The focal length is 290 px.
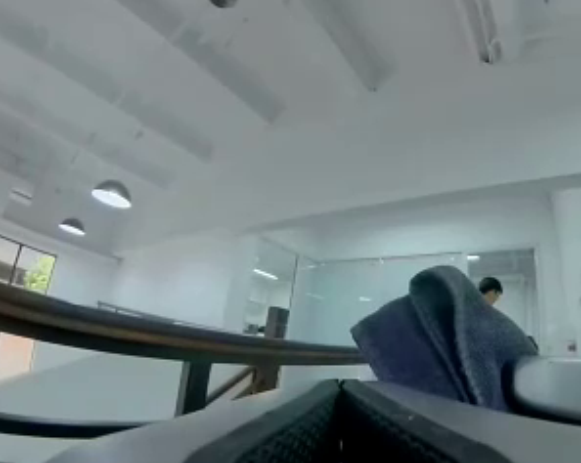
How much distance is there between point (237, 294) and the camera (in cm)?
418.2

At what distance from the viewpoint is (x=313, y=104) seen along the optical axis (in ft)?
13.26

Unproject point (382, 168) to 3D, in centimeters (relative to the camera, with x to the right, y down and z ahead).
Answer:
(94.7, -66.5, 295.9)

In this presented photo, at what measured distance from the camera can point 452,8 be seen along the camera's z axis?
7.537 feet

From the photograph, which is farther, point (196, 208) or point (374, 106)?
point (196, 208)

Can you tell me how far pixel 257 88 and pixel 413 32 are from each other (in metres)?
2.20

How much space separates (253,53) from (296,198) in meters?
1.90

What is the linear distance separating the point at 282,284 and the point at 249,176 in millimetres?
1989

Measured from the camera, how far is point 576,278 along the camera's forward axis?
235.8 centimetres

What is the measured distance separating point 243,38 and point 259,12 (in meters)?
0.42

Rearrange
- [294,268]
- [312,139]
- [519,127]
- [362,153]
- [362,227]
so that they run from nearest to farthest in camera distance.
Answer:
[519,127] → [362,153] → [312,139] → [362,227] → [294,268]

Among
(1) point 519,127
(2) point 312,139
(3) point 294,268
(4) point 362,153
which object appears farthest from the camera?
(3) point 294,268

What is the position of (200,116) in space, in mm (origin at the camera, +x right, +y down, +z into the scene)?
(-1426, -1791, 4481)

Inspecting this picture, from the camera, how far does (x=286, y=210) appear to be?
11.936 ft

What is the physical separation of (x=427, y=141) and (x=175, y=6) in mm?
3210

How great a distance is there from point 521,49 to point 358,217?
103.93 inches

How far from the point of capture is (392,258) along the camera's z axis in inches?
192.89

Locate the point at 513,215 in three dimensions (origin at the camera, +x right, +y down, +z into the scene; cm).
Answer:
(329.4, -26.4, 365.8)

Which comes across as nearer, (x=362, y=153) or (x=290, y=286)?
(x=362, y=153)

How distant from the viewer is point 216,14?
9.780ft

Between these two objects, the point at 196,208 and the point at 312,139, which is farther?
the point at 196,208

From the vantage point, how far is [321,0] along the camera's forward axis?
2594 millimetres

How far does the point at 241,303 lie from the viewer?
13.749ft
